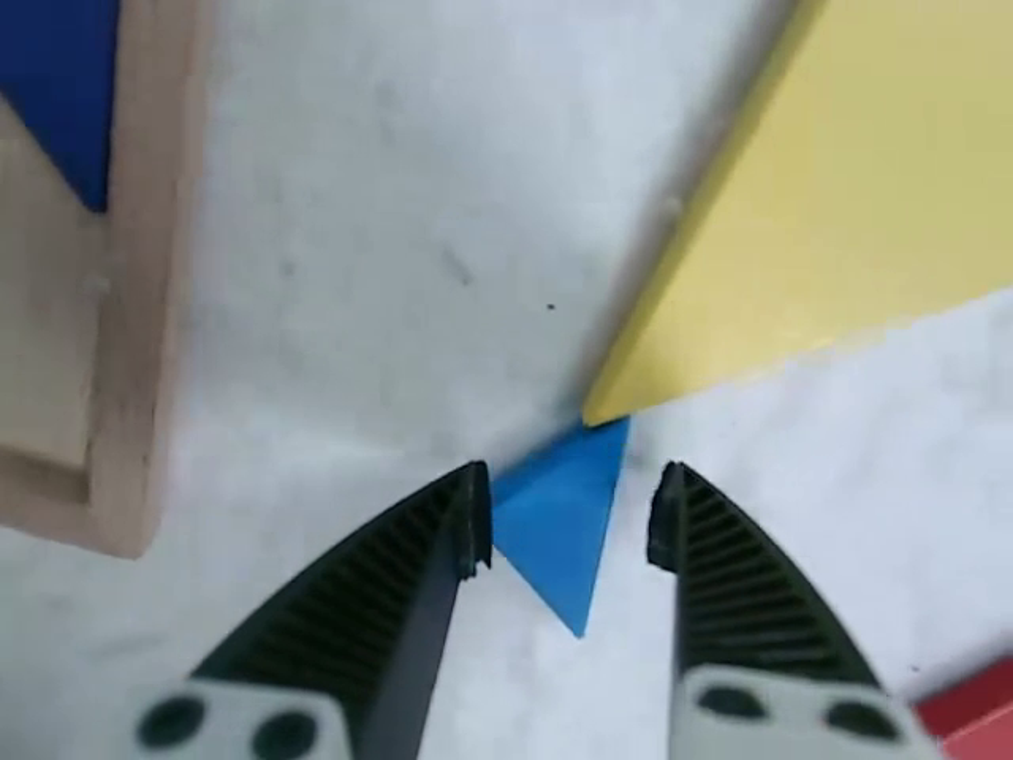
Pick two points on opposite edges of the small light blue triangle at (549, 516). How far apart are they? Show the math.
Physical size ~ 2.0 cm
Edge pixels: (494, 504), (607, 529)
Size in pixels = sqrt((607 - 494)**2 + (529 - 504)**2) = 116 px
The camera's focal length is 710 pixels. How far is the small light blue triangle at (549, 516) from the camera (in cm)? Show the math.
Distance from the camera = focal length * physical size / size in pixels = 710 * 2.0 / 116 = 12.2 cm
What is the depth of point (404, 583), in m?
0.10
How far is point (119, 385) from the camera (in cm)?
11.3
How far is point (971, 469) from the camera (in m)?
0.12
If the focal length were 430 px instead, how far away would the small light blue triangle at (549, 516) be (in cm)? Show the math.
Distance from the camera = focal length * physical size / size in pixels = 430 * 2.0 / 116 = 7.4 cm
